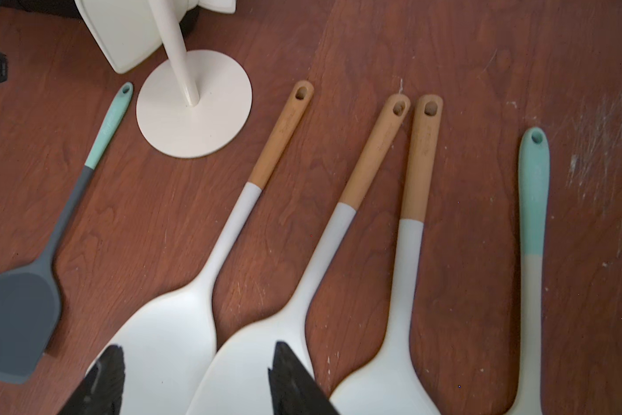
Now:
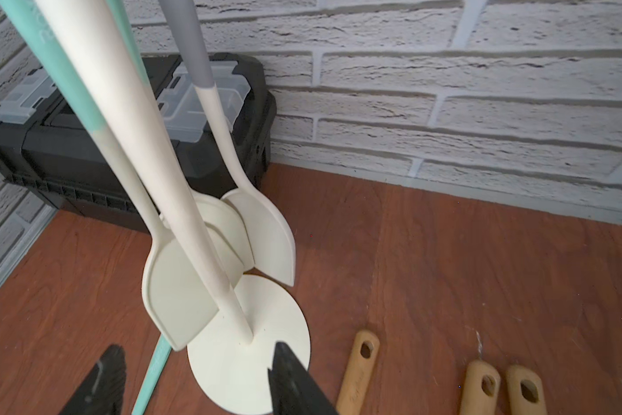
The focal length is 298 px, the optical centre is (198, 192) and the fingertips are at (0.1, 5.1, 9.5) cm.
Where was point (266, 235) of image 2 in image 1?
out of view
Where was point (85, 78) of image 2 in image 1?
out of view
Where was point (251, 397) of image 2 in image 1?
[194, 144]
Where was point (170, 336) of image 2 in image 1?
[110, 54]
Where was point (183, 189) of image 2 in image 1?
out of view
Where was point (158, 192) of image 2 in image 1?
out of view
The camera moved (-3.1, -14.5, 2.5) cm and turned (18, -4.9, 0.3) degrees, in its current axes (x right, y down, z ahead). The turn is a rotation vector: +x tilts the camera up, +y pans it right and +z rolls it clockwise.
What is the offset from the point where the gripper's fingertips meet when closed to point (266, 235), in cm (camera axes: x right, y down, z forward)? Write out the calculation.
Same point in image 1: out of view, so can't triangulate
Depth ≈ 26.5 cm
Right of the camera ≈ 6.0 cm
Down from the camera ≈ 3.6 cm
Offset = (right, down, depth) − fingertips = (6.0, 3.6, 26.5) − (0.1, 5.1, 9.5) = (5.9, -1.5, 17.0) cm
Between the fingers? no
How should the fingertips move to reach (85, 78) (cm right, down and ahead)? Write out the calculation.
Same point in image 1: out of view, so can't triangulate
Depth ≈ 8.8 cm
Right of the camera ≈ -3.3 cm
Down from the camera ≈ -3.1 cm
Offset = (right, down, depth) − fingertips = (-3.3, -3.1, 8.8) − (0.1, 5.1, 9.5) = (-3.4, -8.2, -0.7) cm
Between the fingers? no
